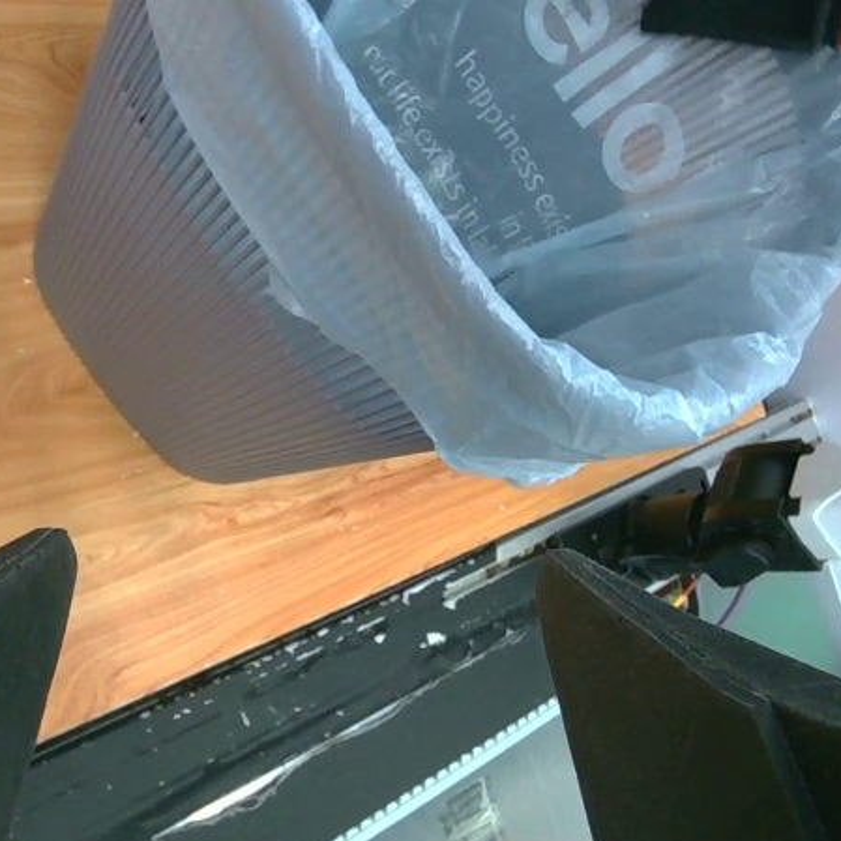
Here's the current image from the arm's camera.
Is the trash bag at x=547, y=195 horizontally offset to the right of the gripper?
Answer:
yes
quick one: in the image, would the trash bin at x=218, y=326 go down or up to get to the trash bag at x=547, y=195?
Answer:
up
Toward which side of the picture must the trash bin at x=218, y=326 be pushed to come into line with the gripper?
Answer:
right
